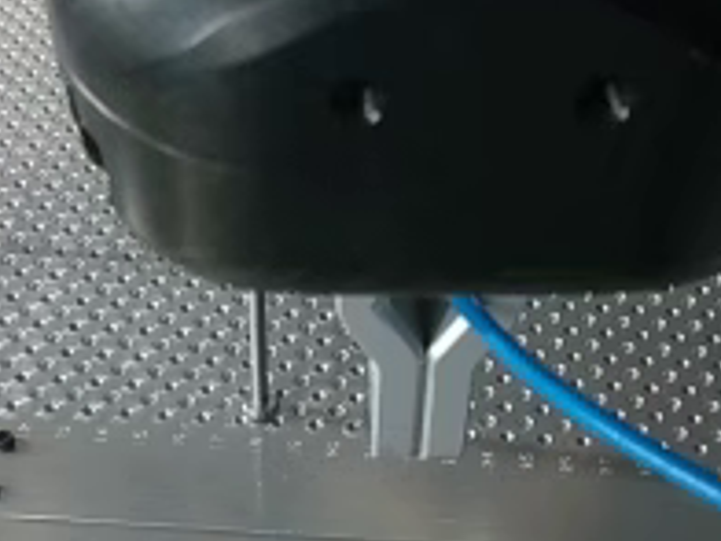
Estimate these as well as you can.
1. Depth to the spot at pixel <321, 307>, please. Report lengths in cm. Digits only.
64.7
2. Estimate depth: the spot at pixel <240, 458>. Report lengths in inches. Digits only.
22.2
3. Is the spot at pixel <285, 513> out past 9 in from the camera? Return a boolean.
True
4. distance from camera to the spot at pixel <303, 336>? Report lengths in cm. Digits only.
62.9
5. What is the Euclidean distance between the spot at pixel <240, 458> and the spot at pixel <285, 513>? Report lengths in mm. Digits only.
41
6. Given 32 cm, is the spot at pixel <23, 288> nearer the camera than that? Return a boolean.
False
